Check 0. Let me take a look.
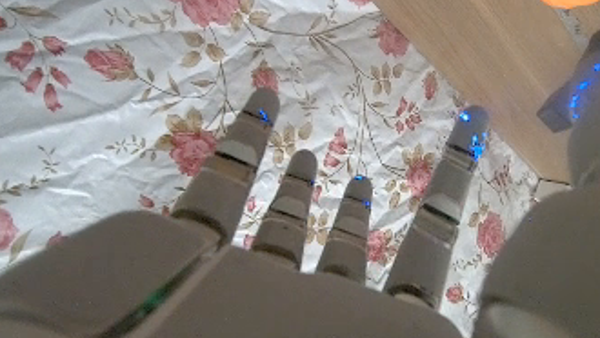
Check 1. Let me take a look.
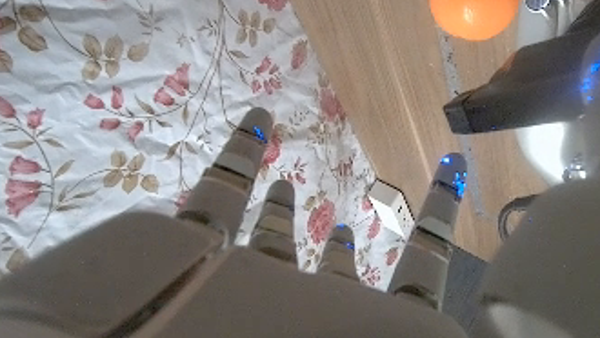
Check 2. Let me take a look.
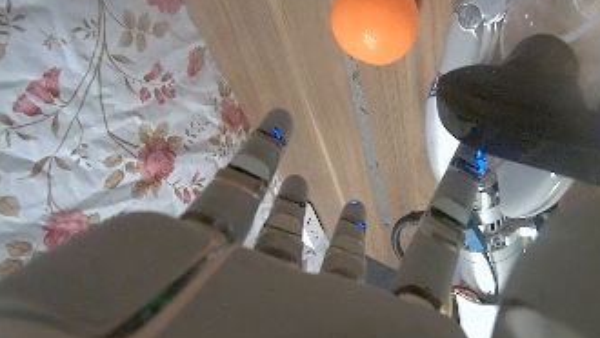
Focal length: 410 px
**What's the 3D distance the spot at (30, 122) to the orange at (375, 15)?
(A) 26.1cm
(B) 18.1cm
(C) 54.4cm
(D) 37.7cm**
(D)

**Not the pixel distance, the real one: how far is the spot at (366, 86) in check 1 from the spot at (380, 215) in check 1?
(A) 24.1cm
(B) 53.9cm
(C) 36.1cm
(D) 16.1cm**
(C)

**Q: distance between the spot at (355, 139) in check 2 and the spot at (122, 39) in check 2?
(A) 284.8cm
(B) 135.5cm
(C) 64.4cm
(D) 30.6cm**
(D)

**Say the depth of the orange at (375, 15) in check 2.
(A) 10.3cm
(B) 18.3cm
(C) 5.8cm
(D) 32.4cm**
(D)

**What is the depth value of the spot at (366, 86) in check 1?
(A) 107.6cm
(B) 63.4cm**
(B)

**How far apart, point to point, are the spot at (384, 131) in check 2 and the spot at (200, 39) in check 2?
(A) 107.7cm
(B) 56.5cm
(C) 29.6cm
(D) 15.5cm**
(C)

